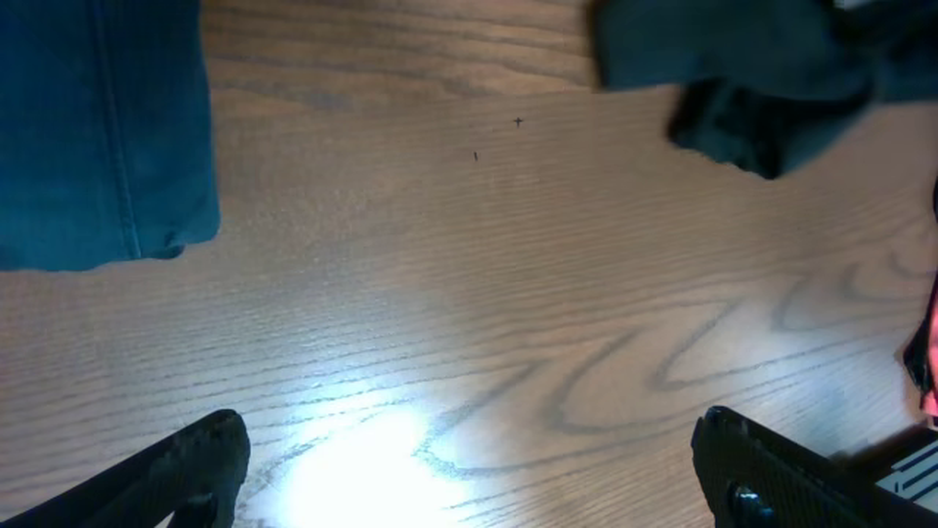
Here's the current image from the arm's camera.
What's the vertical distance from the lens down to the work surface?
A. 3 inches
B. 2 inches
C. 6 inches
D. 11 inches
D
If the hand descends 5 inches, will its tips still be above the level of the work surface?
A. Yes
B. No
A
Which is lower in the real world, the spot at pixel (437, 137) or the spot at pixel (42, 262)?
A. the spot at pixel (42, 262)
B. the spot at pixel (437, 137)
B
